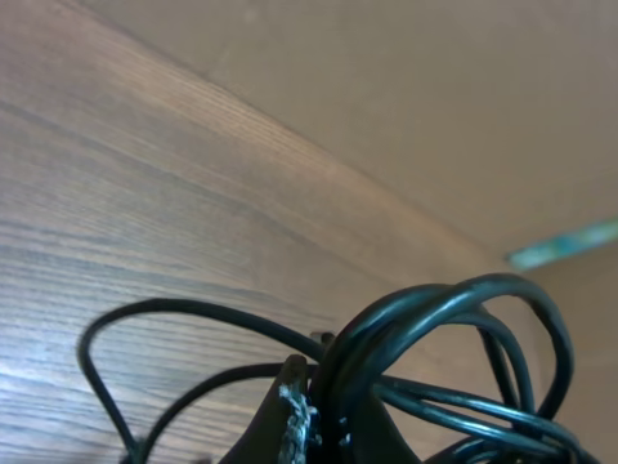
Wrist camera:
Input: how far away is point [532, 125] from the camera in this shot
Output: The camera is 0.553 m from point [532, 125].
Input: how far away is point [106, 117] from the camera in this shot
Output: The camera is 0.435 m from point [106, 117].
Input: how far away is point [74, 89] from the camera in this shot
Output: The camera is 0.426 m from point [74, 89].
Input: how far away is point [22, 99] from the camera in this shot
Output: The camera is 0.392 m from point [22, 99].
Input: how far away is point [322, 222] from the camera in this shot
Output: The camera is 0.565 m from point [322, 222].
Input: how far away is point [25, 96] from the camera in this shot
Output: The camera is 0.395 m from point [25, 96].
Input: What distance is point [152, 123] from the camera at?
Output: 0.466 m or so.
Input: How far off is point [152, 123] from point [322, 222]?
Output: Around 0.238 m.
